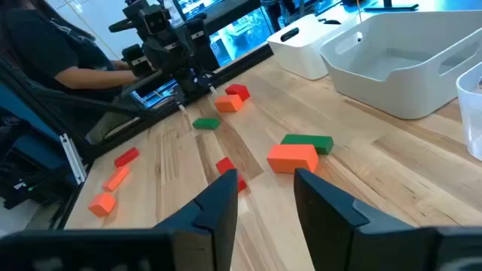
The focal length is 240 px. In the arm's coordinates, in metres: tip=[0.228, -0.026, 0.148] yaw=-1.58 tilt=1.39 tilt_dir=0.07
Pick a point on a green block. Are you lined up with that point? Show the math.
Green block: at (321, 142)
Going straight down, the gripper lands: below the picture
Error right in the picture ≈ 0.040 m
Error up in the picture ≈ 0.201 m
Picture right, in the arm's axes = (cos(yaw), sin(yaw)) = (cos(-1.58), sin(-1.58)) = (-0.009, -1.000)
Picture up, in the arm's axes = (-sin(yaw), cos(yaw)) = (1.000, -0.009)
Move = error right · picture right + error up · picture up = 0.040 · (-0.009, -1.000) + 0.201 · (1.000, -0.009) = (0.201, -0.042) m
Target = tip + move = (0.228, -0.026) + (0.201, -0.042) = (0.429, -0.068) m
Length of the move = √(0.201² + (-0.042)²) = 0.205 m
Lined up (within 0.02 m)? 0.205 ≥ 0.02, so no
